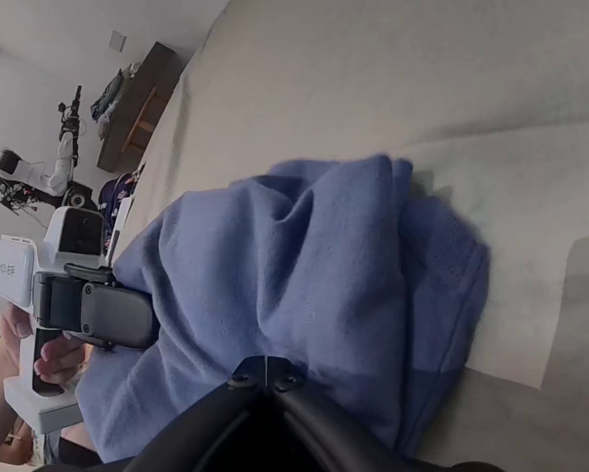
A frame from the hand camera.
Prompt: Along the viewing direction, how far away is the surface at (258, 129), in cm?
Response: 27 centimeters

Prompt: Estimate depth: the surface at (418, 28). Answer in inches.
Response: 6 inches

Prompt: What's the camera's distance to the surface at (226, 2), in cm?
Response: 121 centimeters

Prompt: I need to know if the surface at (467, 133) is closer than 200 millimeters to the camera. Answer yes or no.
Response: yes

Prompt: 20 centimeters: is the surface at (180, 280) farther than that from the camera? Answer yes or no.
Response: no

